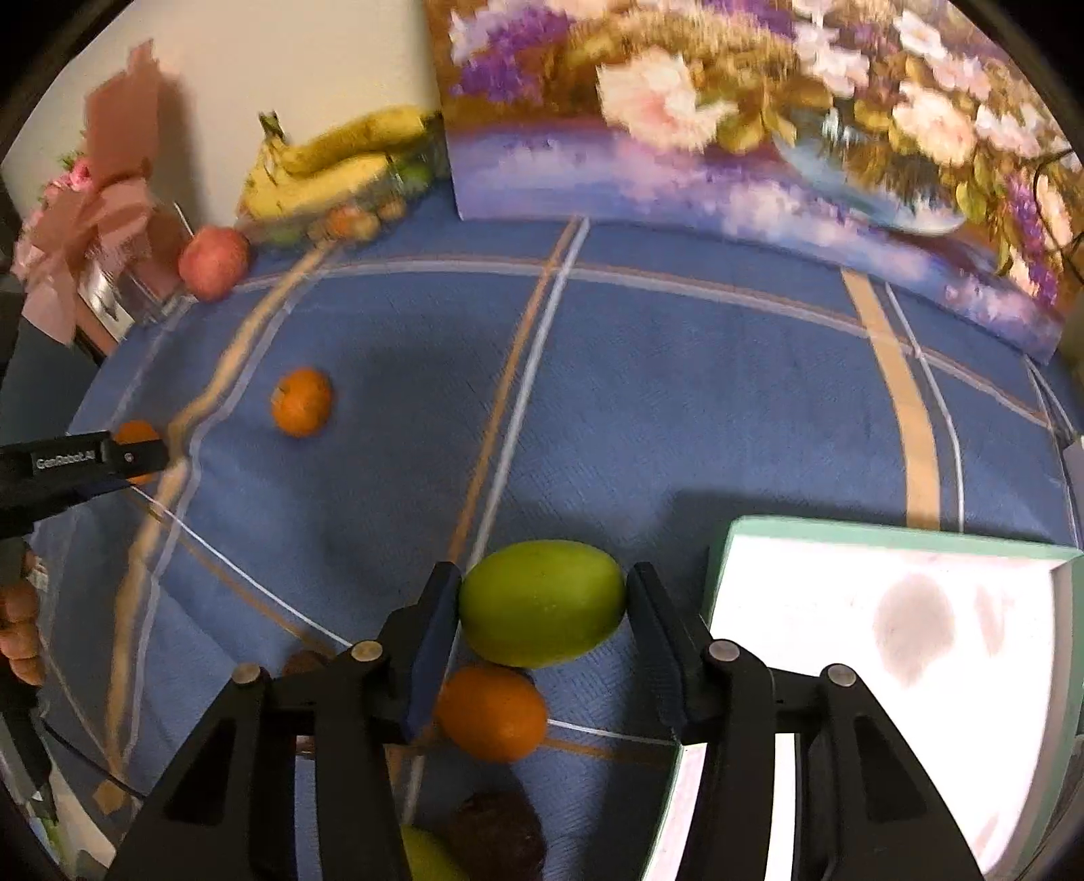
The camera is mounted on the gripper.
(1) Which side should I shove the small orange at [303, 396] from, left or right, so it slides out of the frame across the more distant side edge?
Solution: left
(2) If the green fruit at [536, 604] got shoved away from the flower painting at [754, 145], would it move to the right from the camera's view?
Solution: no
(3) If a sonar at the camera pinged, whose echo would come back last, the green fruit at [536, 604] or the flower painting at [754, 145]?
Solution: the flower painting
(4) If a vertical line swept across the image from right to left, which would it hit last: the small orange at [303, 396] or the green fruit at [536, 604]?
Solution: the small orange
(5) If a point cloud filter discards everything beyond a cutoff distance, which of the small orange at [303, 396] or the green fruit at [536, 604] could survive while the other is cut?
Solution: the green fruit
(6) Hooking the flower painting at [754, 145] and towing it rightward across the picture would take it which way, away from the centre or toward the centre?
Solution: away from the centre
